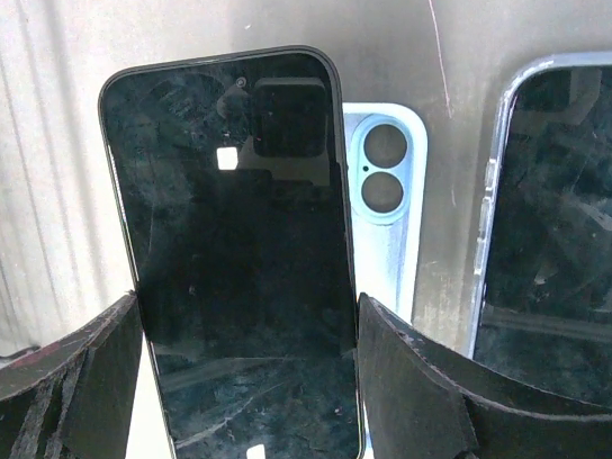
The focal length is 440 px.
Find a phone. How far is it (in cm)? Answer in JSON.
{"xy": [226, 149], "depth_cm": 12.9}
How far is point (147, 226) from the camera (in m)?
0.137
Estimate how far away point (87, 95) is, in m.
0.228
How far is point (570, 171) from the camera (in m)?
0.133
